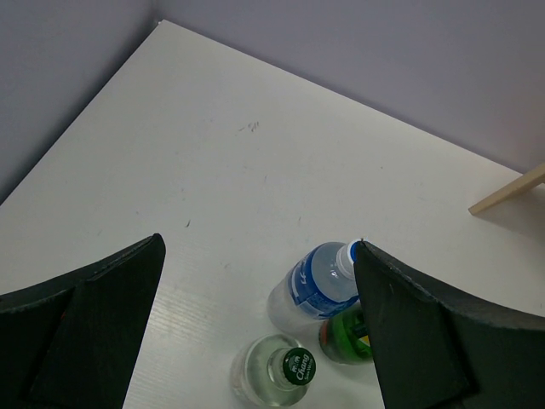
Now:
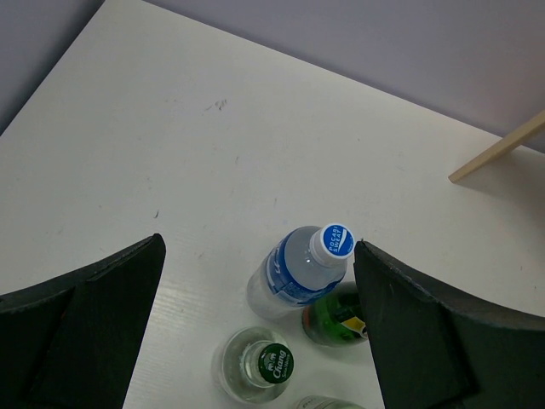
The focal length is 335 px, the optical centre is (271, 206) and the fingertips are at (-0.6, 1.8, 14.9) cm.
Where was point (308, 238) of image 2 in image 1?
[335, 252]
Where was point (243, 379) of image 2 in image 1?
[266, 382]
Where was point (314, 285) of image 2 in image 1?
[338, 297]
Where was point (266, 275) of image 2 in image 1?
[290, 286]
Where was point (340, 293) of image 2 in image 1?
[359, 310]
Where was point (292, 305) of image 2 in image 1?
[313, 317]
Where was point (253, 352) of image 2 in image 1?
[277, 355]
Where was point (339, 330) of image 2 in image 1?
[357, 346]
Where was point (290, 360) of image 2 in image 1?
[313, 364]
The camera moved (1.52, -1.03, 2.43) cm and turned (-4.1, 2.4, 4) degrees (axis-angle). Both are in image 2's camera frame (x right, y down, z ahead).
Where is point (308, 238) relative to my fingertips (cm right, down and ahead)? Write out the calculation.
Match in image 1: (335, 252)
Lens distortion: small
Corrected for the turn = (335, 252) rotated by (4.1, -2.4, -4) degrees = (322, 224)
Parallax in x = 322 - 308 = 14 px
Pixels from centre = 322 - 271 = 51 px
Depth = (focal length × move right - pixels from centre × move ahead) / parallax = (335 × 1.52 - 51 × 2.43) / 14 = (509.2 - 123.93) / 14 = 385.27 / 14 = 27.5 cm
Right of the camera = (x - centre x) × depth / focal length = (308 - 271) × 27.5 / 335 = 3.0 cm
Down from the camera = (y - centre y) × depth / focal length = (238 - 206) × 27.5 / 335 = 2.6 cm
From the fingertips = (right, down, depth) - fingertips = (3.0, 2.6, 27.5) - (-0.6, 1.8, 14.9) = (3.6, 0.8, 12.6) cm
Between the fingers? no
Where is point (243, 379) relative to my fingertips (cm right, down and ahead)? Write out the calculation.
Match in image 1: (266, 382)
Lens distortion: small
Corrected for the turn = (266, 382) rotated by (4.1, -2.4, -4) degrees = (263, 353)
Parallax in y = 353 - 379 = -26 px
Pixels from centre = 353 - 206 = 147 px
Depth = (focal length × move down - pixels from centre × move ahead) / parallax = (335 × (-1.03) - 147 × 2.43) / (-26) = (-345.05 - 357.21) / (-26) = -702.26 / (-26) = 27.0 cm
Right of the camera ≈ -2.2 cm
Down from the camera ≈ 14.1 cm
From the fingertips = (right, down, depth) - fingertips = (-2.2, 14.1, 27.0) - (-0.6, 1.8, 14.9) = (-1.6, 12.3, 12.1) cm
Between the fingers? no
